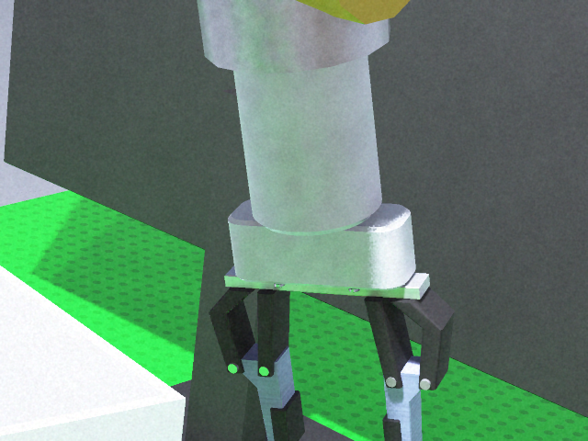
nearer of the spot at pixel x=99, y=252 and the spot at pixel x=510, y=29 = the spot at pixel x=510, y=29
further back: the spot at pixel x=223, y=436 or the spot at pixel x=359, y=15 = the spot at pixel x=223, y=436
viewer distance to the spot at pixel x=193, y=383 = 1.3 meters
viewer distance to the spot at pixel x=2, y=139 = 4.1 meters
